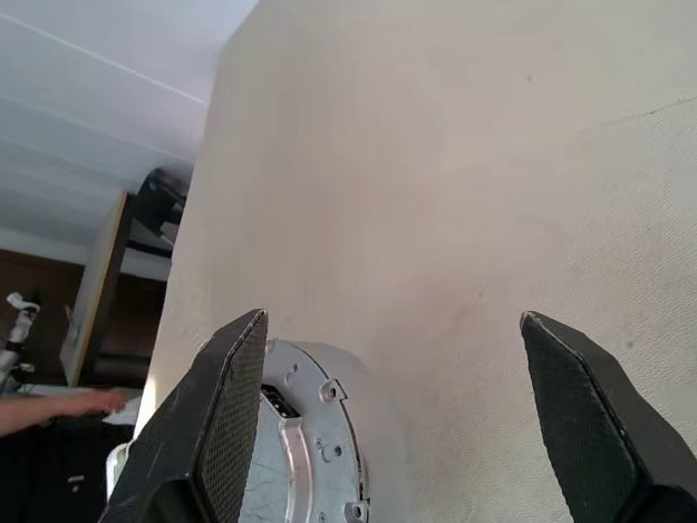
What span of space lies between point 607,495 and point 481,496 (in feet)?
0.347

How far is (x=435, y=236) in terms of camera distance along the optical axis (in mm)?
222

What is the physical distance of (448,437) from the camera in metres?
0.179

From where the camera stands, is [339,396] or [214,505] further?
[339,396]

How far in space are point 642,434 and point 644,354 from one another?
0.263 ft

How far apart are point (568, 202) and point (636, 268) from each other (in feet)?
0.126

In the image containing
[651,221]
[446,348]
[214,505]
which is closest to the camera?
[214,505]

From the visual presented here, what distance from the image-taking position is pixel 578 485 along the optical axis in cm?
7.8

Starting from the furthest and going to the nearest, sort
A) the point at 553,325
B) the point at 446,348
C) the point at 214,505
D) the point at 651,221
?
the point at 446,348
the point at 651,221
the point at 553,325
the point at 214,505

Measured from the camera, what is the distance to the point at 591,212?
0.161m

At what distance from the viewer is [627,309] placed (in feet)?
0.456

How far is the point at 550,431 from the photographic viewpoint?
0.089 metres

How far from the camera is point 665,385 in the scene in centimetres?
12.6

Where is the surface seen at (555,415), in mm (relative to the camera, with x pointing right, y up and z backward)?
(41, -30, -87)

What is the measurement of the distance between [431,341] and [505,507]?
0.072 meters

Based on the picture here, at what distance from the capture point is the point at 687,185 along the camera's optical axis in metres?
0.138

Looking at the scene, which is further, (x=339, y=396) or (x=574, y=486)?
(x=339, y=396)

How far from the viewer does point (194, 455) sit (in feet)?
0.207

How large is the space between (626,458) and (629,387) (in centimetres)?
1.3

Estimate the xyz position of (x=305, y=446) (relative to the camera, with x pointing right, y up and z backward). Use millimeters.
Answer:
(-15, -66, -156)

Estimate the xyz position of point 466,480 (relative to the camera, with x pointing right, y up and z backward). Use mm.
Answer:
(45, -84, -168)

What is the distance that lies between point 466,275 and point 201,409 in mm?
151

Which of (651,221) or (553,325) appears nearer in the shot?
(553,325)
